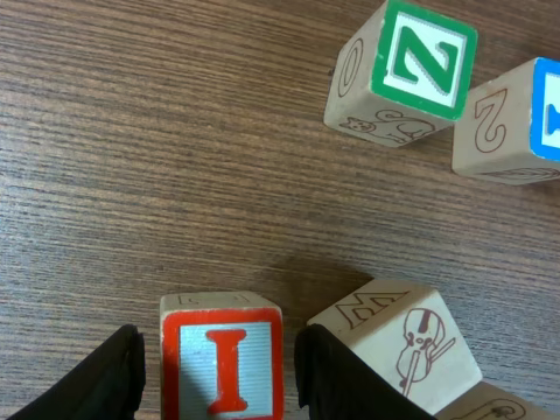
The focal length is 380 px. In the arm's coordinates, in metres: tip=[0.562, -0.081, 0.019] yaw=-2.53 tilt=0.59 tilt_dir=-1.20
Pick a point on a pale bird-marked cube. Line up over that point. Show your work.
Pale bird-marked cube: pixel (392, 322)
Where the gripper would land: (223, 345)
Offset right in the image: about 0.046 m
Offset up in the image: about 0.004 m
Image right, in the arm's axes = (cos(yaw), sin(yaw)) = (cos(-2.53), sin(-2.53)) = (-0.819, -0.574)
Image up, in the arm's axes = (-sin(yaw), cos(yaw)) = (0.574, -0.819)
Move = offset right * image right + offset up * image up = 0.046 * (-0.819, -0.574) + 0.004 * (0.574, -0.819) = (-0.035, -0.030) m
Goal = tip + move = (0.562, -0.081) + (-0.035, -0.030) = (0.527, -0.111) m
Distance to move = sqrt((-0.035)^2 + (-0.030)^2) = 0.046 m
Already lined up (within 0.02 m)? 0.046 >= 0.02, so no
